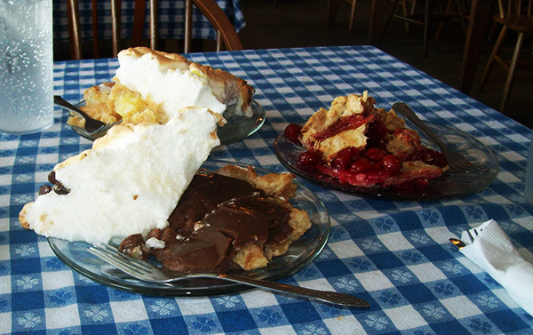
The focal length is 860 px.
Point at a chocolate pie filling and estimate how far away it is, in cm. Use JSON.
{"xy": [215, 225], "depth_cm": 54.9}
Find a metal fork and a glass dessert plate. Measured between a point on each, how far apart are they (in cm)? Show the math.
Metal fork: pixel (174, 275), depth ~ 52.2 cm
Glass dessert plate: pixel (208, 286), depth ~ 51.5 cm
Difference in the image plane ~ 2.2 cm
Depth difference = 52.2 - 51.5 = 0.7 cm
Distance = sqrt(difference in the image plane**2 + depth difference**2) = sqrt(2.2**2 + 0.7**2) = 2.3 cm
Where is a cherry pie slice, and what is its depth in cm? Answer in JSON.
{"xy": [365, 147], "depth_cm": 70.1}
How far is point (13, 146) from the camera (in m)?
0.742
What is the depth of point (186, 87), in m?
0.718
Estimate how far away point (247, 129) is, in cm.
76.4
